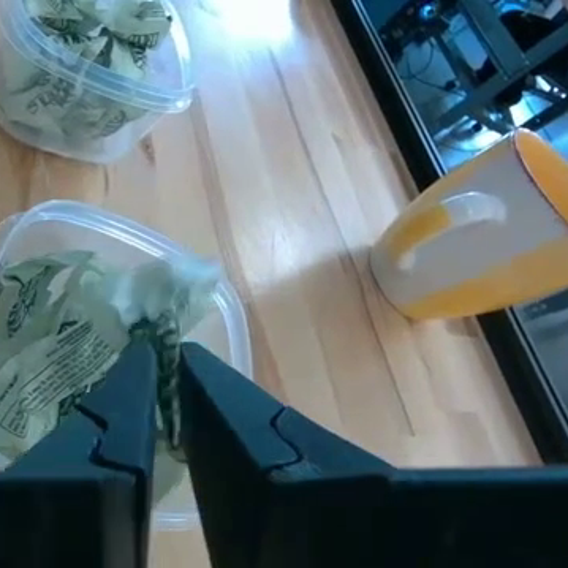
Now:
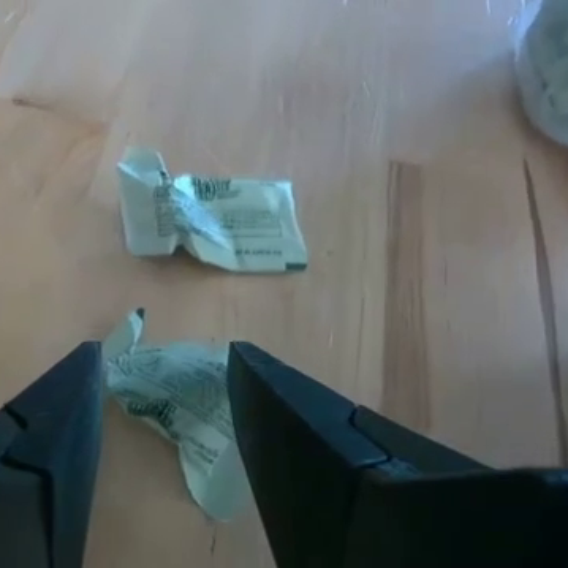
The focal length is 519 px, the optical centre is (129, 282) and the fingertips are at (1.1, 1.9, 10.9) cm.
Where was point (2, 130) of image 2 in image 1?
out of view
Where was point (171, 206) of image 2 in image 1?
out of view
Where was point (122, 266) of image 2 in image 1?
out of view
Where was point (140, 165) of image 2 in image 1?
out of view
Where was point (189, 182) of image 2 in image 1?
out of view
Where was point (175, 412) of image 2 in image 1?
out of view
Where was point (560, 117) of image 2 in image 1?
[9, 121]
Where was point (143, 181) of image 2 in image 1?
out of view
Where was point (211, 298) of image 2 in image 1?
out of view
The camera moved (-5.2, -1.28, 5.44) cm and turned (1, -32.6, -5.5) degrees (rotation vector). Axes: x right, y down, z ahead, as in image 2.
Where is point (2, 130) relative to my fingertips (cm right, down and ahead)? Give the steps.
Same point in image 1: out of view, so can't triangulate
Depth by eye ≈ 16.0 cm
Right of the camera = (x − centre x) × depth / focal length = (2 − 129) × 16.0 / 519 = -3.9 cm
Down from the camera = (y − centre y) × depth / focal length = (130 − 282) × 16.0 / 519 = -4.7 cm
From the fingertips = (right, down, depth) − fingertips = (-3.9, -4.7, 16.0) − (1.1, 1.9, 10.9) = (-5.0, -6.6, 5.1) cm
Between the fingers? no
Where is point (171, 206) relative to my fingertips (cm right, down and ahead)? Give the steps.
Same point in image 1: out of view, so can't triangulate
Depth by eye ≈ 13.2 cm
Right of the camera = (x − centre x) × depth / focal length = (171 − 129) × 13.2 / 519 = 1.1 cm
Down from the camera = (y − centre y) × depth / focal length = (206 − 282) × 13.2 / 519 = -1.9 cm
From the fingertips = (right, down, depth) − fingertips = (1.1, -1.9, 13.2) − (1.1, 1.9, 10.9) = (0.0, -3.8, 2.3) cm
Between the fingers? no
